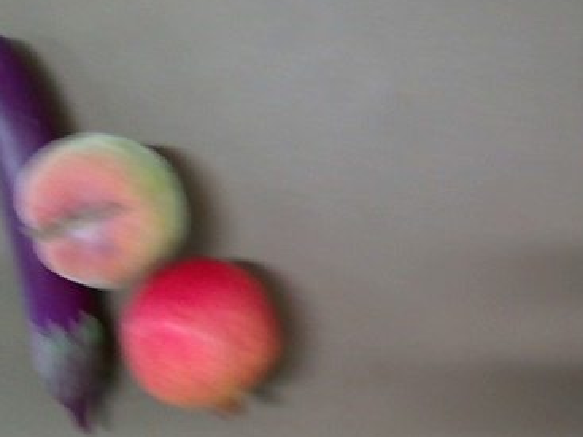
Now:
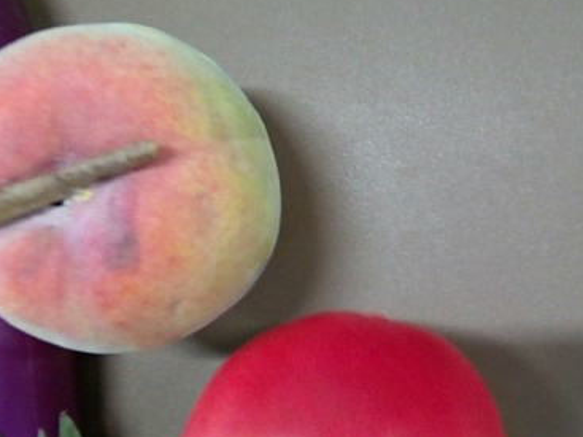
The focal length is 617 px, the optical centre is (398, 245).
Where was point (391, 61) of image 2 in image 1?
[241, 137]
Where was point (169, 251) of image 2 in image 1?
[126, 248]
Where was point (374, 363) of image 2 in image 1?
[213, 295]
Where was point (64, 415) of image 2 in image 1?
[86, 314]
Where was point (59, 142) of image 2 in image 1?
[76, 203]
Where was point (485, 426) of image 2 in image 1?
[262, 321]
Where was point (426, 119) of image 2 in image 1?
[259, 169]
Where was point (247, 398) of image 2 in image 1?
[160, 308]
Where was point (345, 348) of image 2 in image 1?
[202, 288]
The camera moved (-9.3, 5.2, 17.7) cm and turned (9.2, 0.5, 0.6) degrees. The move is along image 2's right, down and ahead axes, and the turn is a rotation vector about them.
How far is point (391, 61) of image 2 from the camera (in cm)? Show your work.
In image 1: (241, 137)
Lens distortion: small
Corrected for the turn = (241, 137) rotated by (-9.2, -0.5, -0.6) degrees = (237, 239)
Parallax in y = 239 - 61 = 178 px
Pixels from centre = 239 - 245 = -6 px
Depth = (focal length * move down - pixels from centre * move ahead) / parallax = (617 * 5.2 - (-6) * 17.7) / 178 = (3208.4 - (-106.2)) / 178 = 3314.6 / 178 = 18.6 cm
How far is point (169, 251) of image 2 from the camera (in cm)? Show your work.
In image 1: (126, 248)
Lens distortion: small
Corrected for the turn = (126, 248) rotated by (-9.2, -0.5, -0.6) degrees = (116, 351)
Parallax in y = 351 - 251 = 100 px
Pixels from centre = 351 - 245 = 106 px
Depth = (focal length * move down - pixels from centre * move ahead) / parallax = (617 * 5.2 - 106 * 17.7) / 100 = (3208.4 - 1876.2) / 100 = 1332.2 / 100 = 13.3 cm
